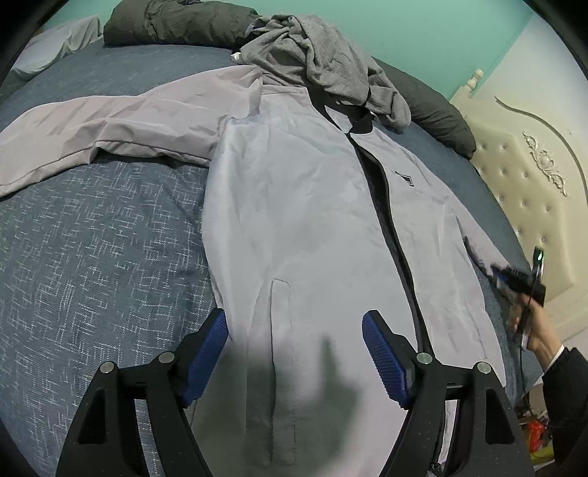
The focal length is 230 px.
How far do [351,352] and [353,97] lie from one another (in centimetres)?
56.7

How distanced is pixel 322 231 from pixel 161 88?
0.30 m

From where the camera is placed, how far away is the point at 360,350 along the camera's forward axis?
0.585 feet

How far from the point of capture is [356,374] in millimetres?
165

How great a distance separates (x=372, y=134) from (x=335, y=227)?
0.34 m

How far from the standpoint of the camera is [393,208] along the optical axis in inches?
11.97

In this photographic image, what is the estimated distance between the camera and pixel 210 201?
183 mm

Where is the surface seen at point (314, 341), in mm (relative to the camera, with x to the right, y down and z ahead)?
(16, 73, 168)

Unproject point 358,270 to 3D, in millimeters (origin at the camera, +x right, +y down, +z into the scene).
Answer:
(65, 21, 223)

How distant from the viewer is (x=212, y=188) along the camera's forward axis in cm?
18.8

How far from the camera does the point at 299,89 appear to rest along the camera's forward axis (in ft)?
1.24

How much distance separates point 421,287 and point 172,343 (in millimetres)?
276

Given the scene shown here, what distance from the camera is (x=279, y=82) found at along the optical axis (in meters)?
0.40

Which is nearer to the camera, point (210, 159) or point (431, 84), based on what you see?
point (210, 159)

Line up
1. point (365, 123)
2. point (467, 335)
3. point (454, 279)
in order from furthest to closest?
point (365, 123) → point (454, 279) → point (467, 335)

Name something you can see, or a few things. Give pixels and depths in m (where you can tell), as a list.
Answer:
- floor [537, 402]
- cream tufted headboard [533, 184]
- light grey zip jacket [300, 205]: 0.232 m
- crumpled grey hoodie [323, 62]: 0.400 m
- blue bedspread [92, 249]

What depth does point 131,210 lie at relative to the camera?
0.544ft

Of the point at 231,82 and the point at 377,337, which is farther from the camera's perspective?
the point at 231,82
